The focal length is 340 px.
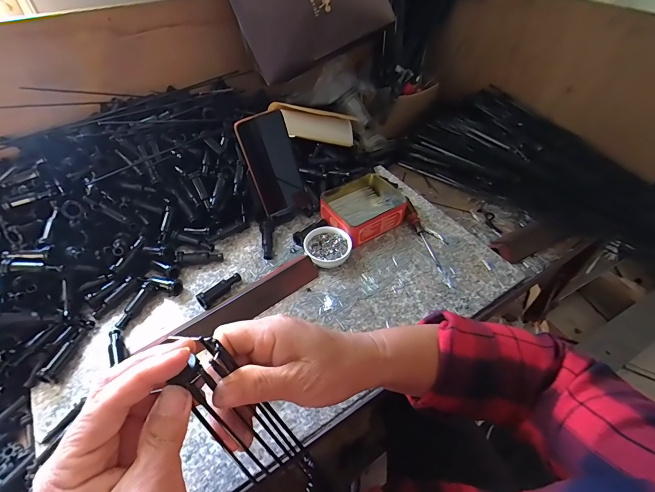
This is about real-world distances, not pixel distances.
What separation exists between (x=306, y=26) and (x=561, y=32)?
447 mm

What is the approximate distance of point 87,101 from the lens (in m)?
0.57

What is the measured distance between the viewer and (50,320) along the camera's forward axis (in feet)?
1.35

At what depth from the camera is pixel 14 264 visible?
0.43 metres

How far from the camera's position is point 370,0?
62.0 centimetres

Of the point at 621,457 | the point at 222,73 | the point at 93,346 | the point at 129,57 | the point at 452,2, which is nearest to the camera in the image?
the point at 621,457

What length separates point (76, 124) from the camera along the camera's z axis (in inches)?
21.50

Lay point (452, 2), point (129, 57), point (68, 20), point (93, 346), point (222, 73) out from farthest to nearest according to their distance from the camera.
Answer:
point (452, 2) → point (222, 73) → point (129, 57) → point (68, 20) → point (93, 346)

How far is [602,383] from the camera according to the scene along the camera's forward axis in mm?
275

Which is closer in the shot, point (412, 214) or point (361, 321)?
point (361, 321)

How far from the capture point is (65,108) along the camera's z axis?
21.81 inches

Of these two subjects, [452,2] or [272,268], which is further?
[452,2]

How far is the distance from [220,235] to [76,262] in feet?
0.65

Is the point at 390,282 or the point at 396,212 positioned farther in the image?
the point at 396,212

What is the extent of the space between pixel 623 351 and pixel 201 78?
1.57 meters

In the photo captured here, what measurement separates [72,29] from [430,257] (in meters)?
0.65

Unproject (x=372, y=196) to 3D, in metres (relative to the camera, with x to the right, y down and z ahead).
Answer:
(0.086, -0.094, 0.640)

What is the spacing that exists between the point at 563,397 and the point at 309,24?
2.117 ft

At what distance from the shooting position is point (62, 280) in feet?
1.48

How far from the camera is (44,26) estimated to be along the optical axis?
491mm

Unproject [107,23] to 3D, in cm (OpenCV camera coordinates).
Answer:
(-34.5, -34.8, 52.6)

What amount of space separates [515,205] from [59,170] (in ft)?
2.58

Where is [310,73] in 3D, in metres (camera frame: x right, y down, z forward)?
(-0.034, -0.343, 0.669)
